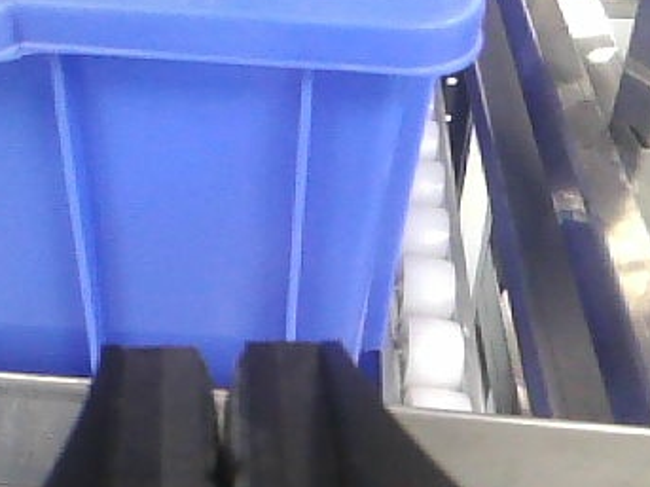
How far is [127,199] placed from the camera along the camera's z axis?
0.280 meters

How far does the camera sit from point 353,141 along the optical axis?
26.3 cm

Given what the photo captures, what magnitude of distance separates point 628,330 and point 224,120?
0.186 meters

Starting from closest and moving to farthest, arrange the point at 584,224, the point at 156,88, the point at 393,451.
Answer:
the point at 393,451, the point at 156,88, the point at 584,224

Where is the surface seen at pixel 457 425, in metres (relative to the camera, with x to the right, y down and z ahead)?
(0.044, 0.061, 0.332)

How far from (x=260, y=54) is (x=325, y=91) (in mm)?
27

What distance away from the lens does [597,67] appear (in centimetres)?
51.4

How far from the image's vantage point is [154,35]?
8.90 inches

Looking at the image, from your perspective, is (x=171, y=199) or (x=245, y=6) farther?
(x=171, y=199)

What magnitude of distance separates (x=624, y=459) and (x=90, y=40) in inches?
8.96

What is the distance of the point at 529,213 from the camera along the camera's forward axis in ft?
1.550

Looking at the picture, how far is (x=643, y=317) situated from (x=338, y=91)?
17.6 cm

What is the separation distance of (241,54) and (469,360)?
0.201m

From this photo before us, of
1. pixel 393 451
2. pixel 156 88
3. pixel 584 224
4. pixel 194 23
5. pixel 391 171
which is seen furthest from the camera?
pixel 584 224

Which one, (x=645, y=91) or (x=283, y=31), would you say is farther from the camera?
(x=645, y=91)

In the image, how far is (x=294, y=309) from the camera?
1.015 feet

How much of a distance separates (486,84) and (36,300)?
332 mm

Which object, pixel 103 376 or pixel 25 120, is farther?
pixel 25 120

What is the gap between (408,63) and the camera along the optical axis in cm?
23.1

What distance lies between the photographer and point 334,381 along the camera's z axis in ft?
0.351

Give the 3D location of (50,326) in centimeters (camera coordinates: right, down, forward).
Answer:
(-9.3, 2.9, 31.7)

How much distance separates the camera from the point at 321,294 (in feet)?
1.008

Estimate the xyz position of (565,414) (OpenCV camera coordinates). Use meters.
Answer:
(0.090, 0.064, 0.382)
